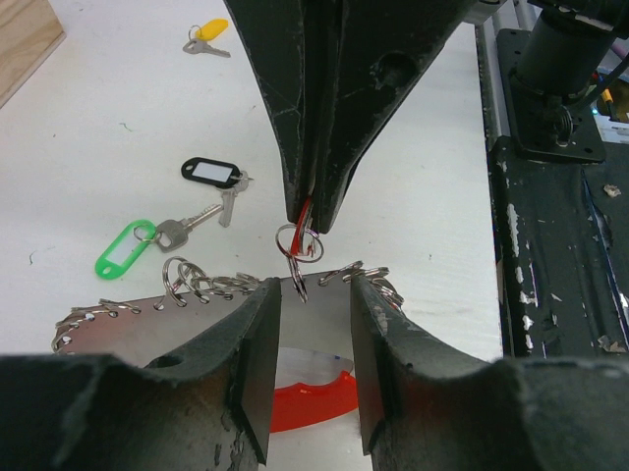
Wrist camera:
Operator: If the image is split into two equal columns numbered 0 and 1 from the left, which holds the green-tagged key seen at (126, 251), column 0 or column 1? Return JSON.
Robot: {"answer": "column 0"}
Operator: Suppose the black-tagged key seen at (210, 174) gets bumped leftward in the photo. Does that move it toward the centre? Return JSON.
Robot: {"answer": "no"}
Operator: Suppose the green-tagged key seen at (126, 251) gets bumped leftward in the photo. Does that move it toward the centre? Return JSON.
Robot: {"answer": "no"}
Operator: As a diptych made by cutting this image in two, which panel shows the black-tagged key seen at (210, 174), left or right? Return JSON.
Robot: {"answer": "left"}
